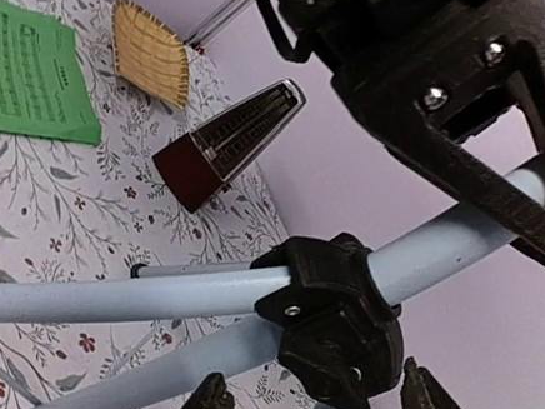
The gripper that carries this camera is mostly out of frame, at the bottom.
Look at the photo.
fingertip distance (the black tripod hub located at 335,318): 24 millimetres.
